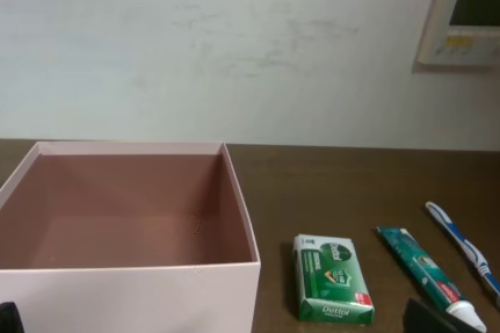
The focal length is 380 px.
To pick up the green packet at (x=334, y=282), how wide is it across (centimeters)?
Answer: 5.6 cm
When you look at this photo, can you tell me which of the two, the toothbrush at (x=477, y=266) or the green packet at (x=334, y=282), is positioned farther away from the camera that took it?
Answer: the toothbrush
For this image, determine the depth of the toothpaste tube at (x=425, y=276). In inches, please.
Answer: 13.3 in
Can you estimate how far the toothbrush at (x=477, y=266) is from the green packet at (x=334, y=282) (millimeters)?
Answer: 166 mm
